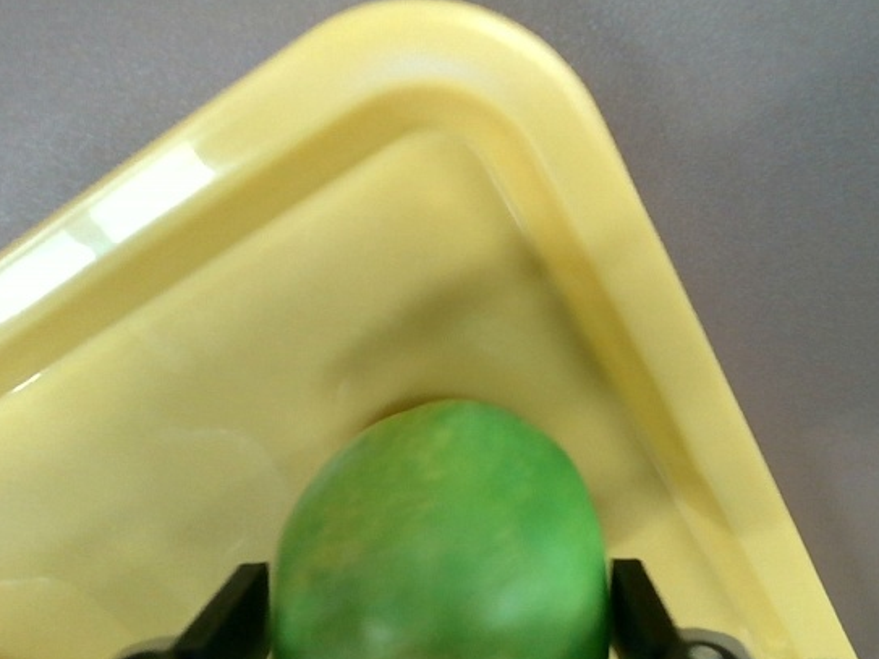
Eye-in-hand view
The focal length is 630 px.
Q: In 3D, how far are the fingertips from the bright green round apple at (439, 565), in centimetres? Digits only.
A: 4.7
